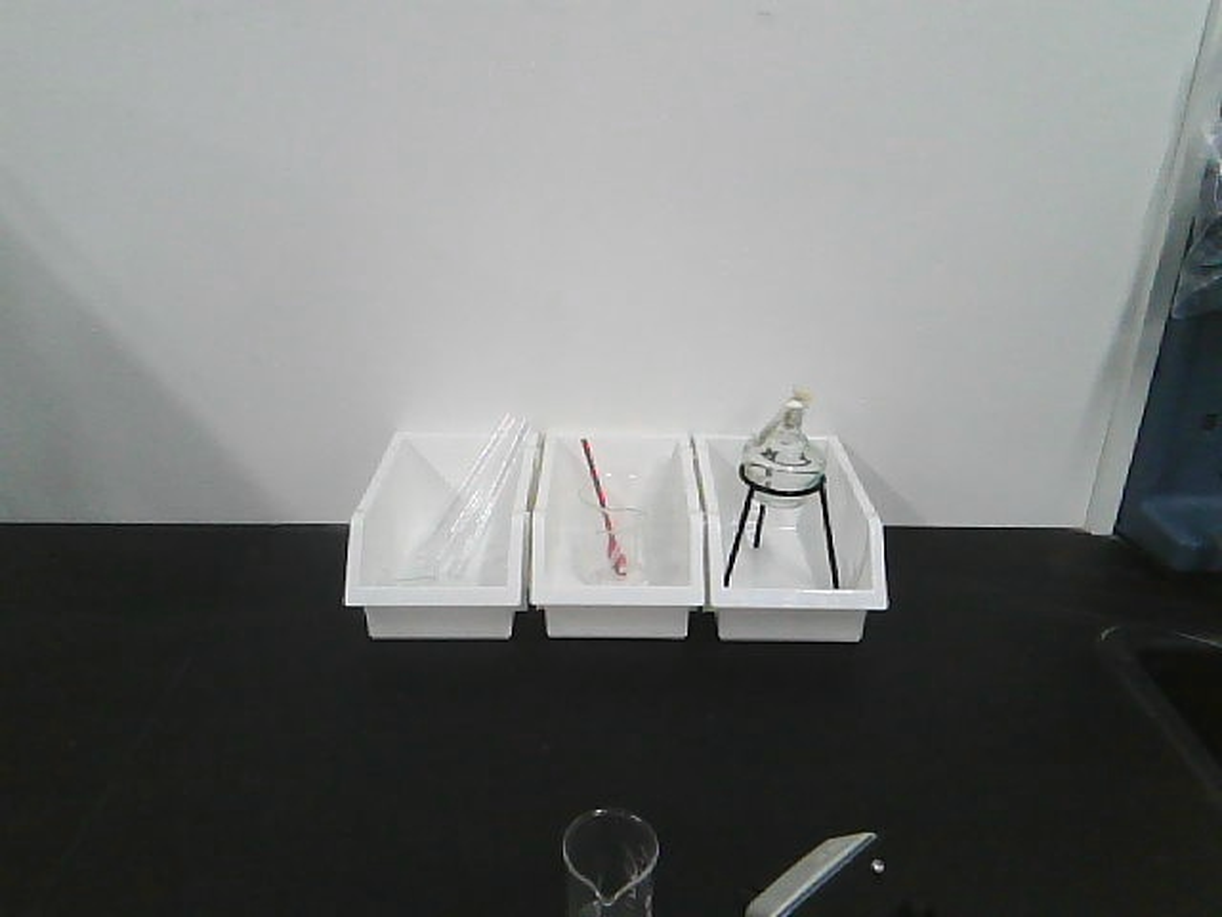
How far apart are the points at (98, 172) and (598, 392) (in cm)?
52.9
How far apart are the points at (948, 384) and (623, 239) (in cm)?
37.4
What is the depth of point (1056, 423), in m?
1.010
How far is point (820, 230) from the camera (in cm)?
92.5
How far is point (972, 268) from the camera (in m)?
0.946
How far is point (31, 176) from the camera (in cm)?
89.9
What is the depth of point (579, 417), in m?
1.008
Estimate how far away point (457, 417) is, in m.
1.007
